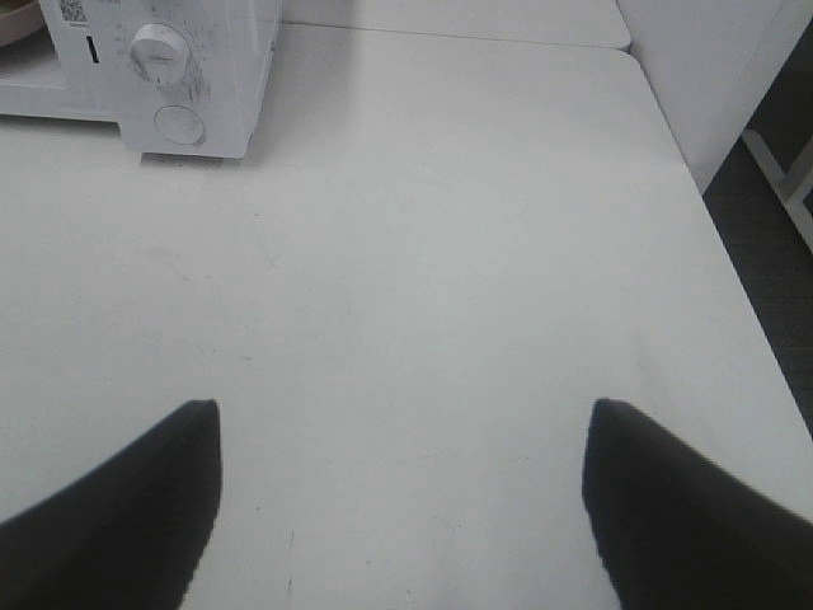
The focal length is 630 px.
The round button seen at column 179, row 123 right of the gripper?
no
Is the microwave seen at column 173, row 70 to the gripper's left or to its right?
left
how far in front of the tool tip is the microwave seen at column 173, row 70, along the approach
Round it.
35 cm
